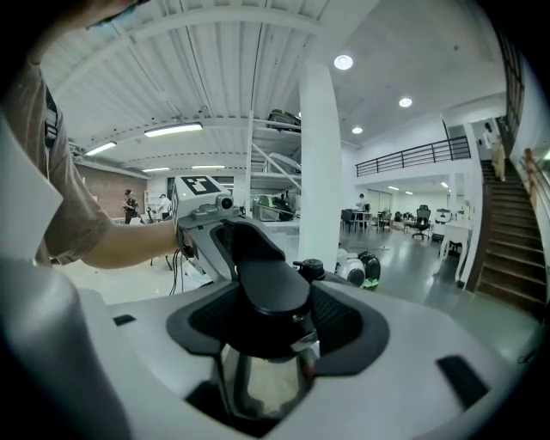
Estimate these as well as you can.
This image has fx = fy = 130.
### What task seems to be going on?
Unclear; an arm is reaching toward a device

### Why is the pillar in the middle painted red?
The pillar isn't red; it is white.

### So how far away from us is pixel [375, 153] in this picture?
5.27 m

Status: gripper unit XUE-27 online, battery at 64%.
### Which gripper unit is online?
XUE-27

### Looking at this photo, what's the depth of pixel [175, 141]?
2.72 m

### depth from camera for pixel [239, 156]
4.19 m

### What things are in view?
Staircase, white pillar, office chairs, ceiling lights, shelving, people

